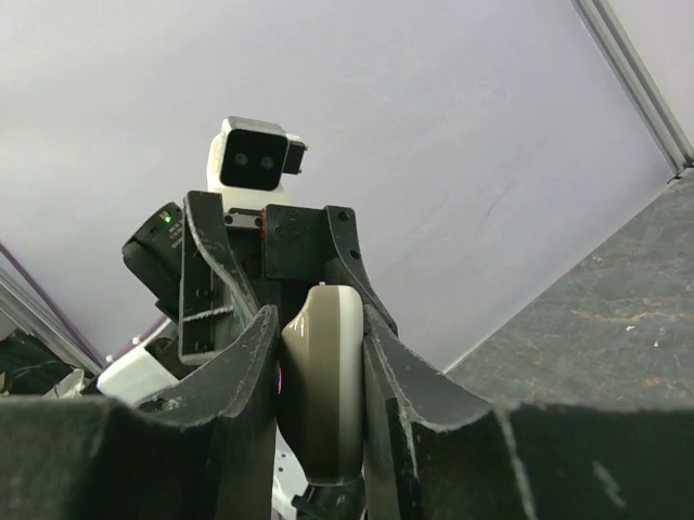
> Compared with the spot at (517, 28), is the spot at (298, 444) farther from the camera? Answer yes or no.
no
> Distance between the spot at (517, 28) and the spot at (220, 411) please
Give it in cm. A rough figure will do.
86 centimeters
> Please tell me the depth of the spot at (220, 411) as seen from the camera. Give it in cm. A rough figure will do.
7 centimeters
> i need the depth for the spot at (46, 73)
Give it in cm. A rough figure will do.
68 centimeters
